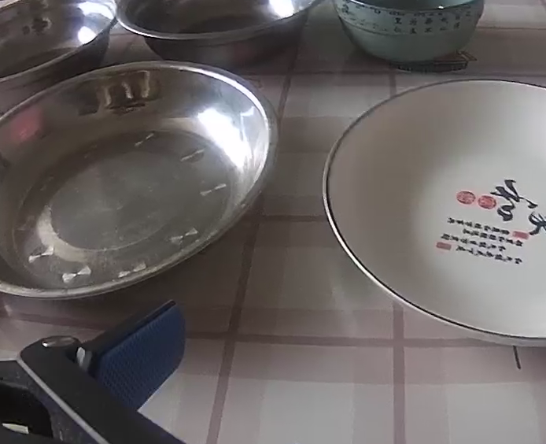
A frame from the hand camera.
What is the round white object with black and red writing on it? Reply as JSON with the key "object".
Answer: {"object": "plate"}
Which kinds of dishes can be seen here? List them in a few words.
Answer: Shiny metal bowls, pale green bowl, white plate
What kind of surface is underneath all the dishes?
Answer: A checked surface
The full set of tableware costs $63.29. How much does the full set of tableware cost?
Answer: The full set of tableware costs $63.29.
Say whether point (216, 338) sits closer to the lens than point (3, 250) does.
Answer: Yes
